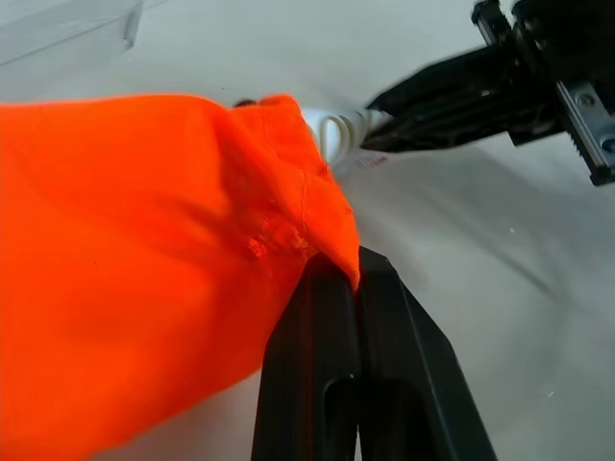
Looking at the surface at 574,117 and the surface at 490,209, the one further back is the surface at 490,209.
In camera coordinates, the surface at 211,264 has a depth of 107 millimetres.
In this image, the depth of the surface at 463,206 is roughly 219 millimetres.
